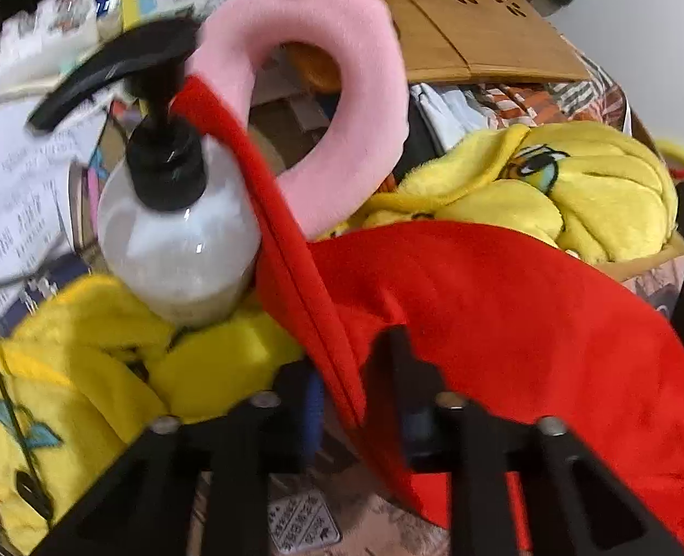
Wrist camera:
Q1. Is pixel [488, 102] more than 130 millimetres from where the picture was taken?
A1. Yes

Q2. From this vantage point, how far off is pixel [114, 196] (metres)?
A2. 0.085 metres

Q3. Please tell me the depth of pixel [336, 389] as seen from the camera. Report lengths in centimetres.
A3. 9.6 centimetres

